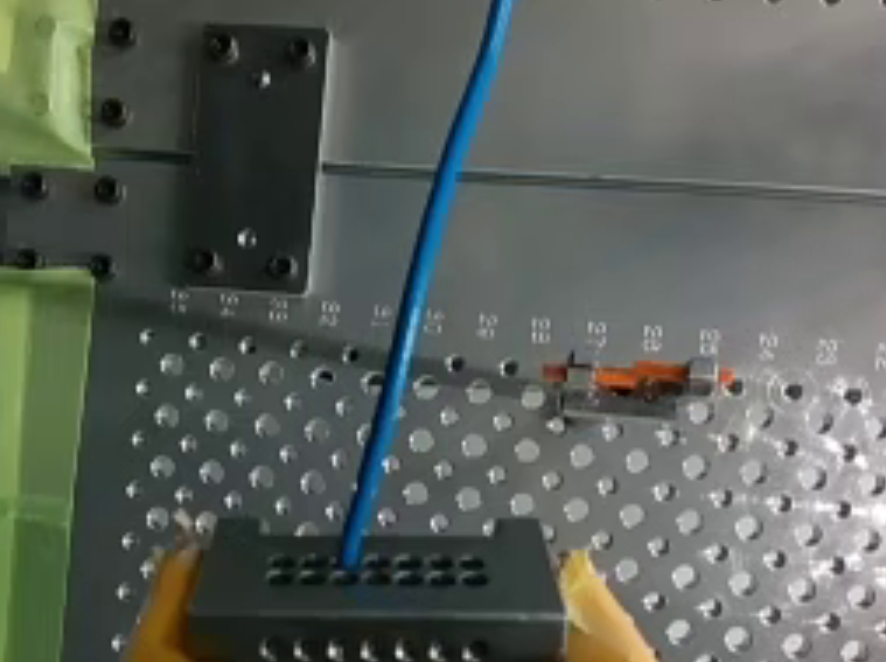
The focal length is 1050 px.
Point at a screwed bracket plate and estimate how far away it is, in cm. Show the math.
Pixel: (260, 71)
Opposite edges: (198, 152), (320, 163)
Apparent span = sqrt((320 - 198)^2 + (163 - 152)^2) = 122 px
True span: about 4.8 cm
Depth = focal length * true span / apparent span = 1050 * 4.8 / 122 = 41.3 cm
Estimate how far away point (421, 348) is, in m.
0.397
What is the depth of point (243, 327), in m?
0.406
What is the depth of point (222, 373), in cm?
40.8
